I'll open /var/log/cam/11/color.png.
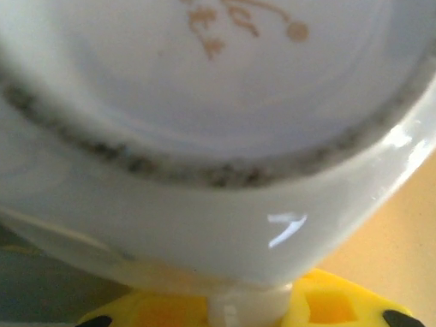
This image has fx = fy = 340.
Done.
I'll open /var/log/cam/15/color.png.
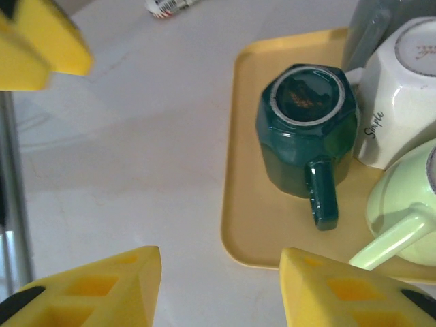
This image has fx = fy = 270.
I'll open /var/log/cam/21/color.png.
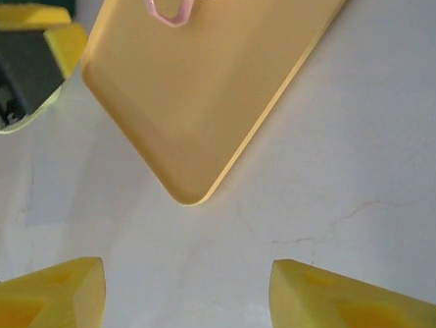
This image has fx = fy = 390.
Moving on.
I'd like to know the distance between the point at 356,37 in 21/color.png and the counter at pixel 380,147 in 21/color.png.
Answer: 8.1 cm
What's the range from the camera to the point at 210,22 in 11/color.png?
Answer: 3.7 cm
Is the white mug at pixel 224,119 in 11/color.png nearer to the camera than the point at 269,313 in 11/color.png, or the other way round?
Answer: the white mug at pixel 224,119 in 11/color.png
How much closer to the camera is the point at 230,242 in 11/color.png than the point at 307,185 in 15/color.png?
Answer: 17.2 cm
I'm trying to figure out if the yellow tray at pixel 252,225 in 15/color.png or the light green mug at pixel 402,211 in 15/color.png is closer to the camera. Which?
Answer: the light green mug
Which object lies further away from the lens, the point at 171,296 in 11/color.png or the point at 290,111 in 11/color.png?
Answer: the point at 171,296 in 11/color.png
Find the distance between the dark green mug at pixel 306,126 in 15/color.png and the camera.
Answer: 17.0 cm
